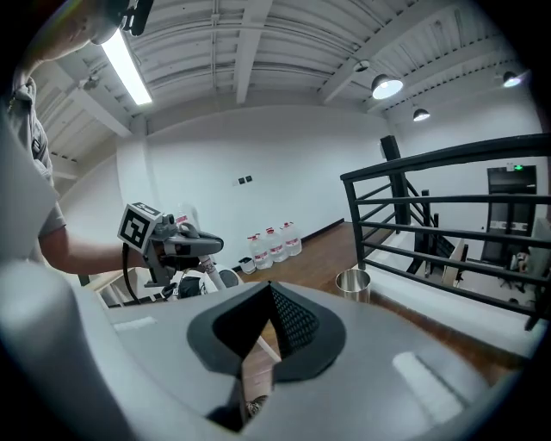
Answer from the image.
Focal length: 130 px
Query: Which is the far one, the point at 164,261 or the point at 217,156?
Result: the point at 217,156
Query: Which is the far one, the point at 176,188 or the point at 319,276?
Result: the point at 176,188
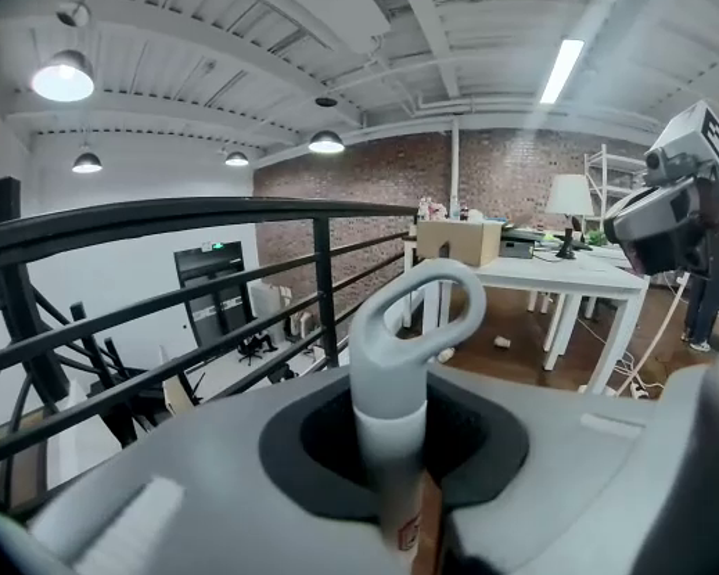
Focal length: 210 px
Query: Which is the far one, the point at 563,222 or the point at 387,147?
Result: the point at 387,147
Query: Which is the far one, the point at 406,101 or the point at 509,326?
Result: the point at 406,101
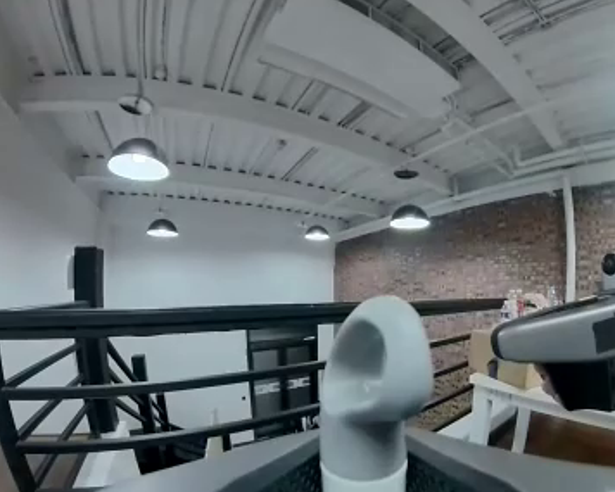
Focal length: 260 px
Query: Which is the far one, the point at 488,109 or the point at 291,249?
Result: the point at 291,249
Query: Which is the far one, the point at 570,456 or the point at 173,280?
Result: the point at 173,280
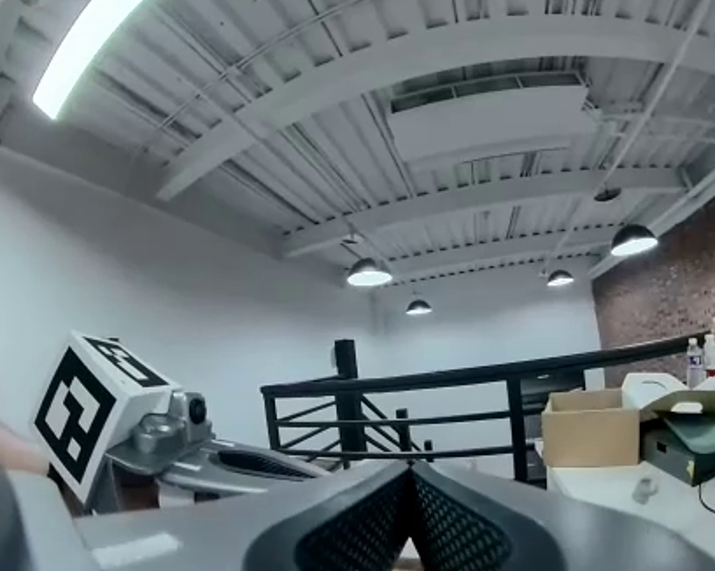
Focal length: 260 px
Query: Which is the far one, the point at 617,452 or the point at 438,366?
Result: the point at 438,366
Query: Which is the far one, the point at 351,449 or the point at 407,337?
Result: the point at 407,337
